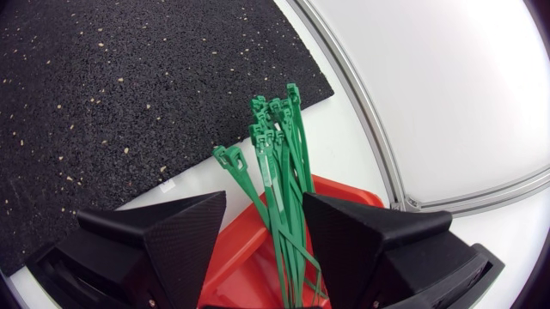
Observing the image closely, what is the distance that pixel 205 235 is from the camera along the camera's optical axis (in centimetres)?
8.7

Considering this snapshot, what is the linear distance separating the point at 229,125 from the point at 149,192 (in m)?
0.11

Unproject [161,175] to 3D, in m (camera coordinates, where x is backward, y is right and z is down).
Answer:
(-0.152, -0.093, 0.027)

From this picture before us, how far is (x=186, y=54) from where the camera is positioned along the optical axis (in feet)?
0.63

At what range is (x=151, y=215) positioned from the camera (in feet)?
0.19

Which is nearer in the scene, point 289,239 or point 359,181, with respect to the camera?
point 289,239

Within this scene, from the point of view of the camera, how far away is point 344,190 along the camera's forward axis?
14.6cm

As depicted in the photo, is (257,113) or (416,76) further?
(416,76)

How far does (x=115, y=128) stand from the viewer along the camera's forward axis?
5.33 inches

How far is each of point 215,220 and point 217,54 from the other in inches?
7.71

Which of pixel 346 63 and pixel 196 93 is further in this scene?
pixel 346 63

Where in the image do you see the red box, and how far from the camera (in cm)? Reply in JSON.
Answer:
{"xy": [344, 189], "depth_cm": 14.7}

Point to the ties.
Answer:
[279, 163]

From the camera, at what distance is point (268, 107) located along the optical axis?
0.15 m

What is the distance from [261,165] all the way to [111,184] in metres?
0.13

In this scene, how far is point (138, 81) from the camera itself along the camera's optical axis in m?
0.16

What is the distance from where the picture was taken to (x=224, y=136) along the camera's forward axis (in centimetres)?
19.8

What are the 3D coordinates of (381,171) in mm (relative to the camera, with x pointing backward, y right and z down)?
(-413, 278, 64)

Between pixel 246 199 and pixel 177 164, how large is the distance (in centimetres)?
8.3
